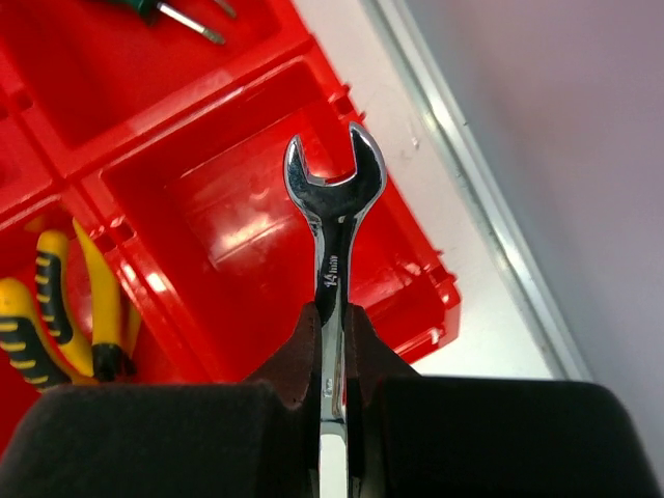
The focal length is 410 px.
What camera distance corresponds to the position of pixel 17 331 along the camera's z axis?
14.6 cm

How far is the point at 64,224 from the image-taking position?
0.199 meters

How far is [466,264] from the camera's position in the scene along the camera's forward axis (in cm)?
27.4

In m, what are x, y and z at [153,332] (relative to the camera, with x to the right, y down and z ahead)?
(-0.082, 0.036, 0.181)

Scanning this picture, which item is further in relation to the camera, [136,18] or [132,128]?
[136,18]

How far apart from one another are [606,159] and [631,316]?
0.109 m

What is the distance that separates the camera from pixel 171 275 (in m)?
0.183

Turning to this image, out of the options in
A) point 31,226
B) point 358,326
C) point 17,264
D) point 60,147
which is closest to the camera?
point 358,326

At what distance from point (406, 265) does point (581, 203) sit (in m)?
0.117

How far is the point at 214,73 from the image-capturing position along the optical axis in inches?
6.57

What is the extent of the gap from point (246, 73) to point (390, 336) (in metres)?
0.159

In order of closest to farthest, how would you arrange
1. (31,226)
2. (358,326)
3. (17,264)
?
1. (358,326)
2. (31,226)
3. (17,264)

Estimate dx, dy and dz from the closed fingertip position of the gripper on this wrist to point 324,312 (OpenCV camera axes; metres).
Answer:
(-0.002, -0.004, -0.018)

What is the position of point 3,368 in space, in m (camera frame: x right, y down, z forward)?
(-0.184, 0.065, 0.223)

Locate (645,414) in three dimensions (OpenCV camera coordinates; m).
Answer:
(0.225, 0.118, 0.294)

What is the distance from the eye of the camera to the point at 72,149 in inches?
6.48

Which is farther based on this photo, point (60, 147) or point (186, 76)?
point (186, 76)

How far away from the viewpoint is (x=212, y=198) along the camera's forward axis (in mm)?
249

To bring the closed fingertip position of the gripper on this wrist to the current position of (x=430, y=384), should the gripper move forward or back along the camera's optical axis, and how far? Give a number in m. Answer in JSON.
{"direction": "back", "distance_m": 0.114}

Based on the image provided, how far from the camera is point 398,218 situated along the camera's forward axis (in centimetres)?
18.9

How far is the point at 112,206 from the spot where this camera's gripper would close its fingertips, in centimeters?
10.6

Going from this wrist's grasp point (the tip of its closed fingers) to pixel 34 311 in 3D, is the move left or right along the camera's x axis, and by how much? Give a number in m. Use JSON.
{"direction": "left", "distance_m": 0.111}

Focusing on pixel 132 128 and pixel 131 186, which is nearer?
pixel 132 128

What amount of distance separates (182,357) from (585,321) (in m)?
0.267

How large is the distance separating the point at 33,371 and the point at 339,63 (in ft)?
0.738

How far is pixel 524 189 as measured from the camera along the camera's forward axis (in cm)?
28.2

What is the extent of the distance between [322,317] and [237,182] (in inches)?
5.81
